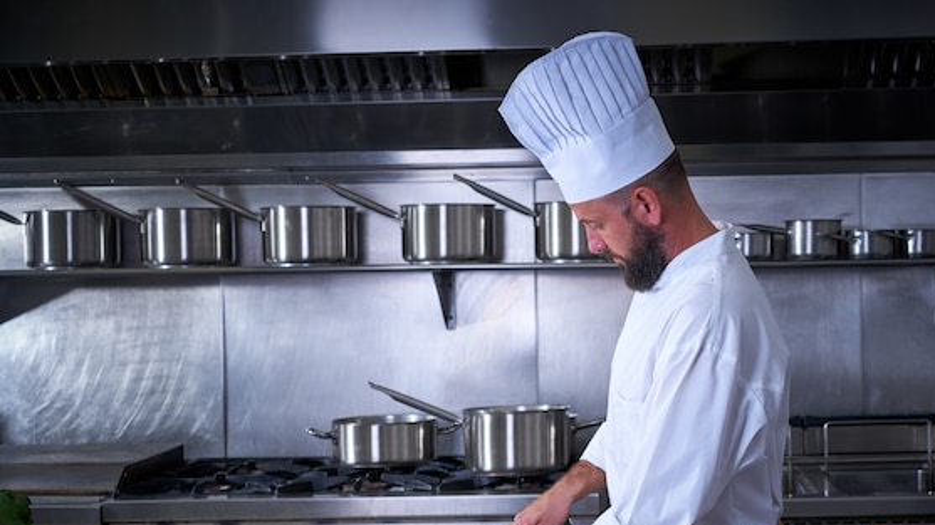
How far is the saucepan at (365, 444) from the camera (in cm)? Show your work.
Edge pixels: (308, 434), (439, 427)
Actual span ≈ 38.9 cm
Apparent span = √((439 - 308)² + (434 - 427)²) = 131 px
Focal length ≈ 1290 px
Depth = focal length × actual span / apparent span = 1290 × 38.9 / 131 = 383.1 cm
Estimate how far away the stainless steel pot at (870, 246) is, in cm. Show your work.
Edge pixels: (846, 243), (895, 243)
Actual span ≈ 15.3 cm
Apparent span = 895 - 846 = 49 px
Depth = focal length × actual span / apparent span = 1290 × 15.3 / 49 = 402.8 cm
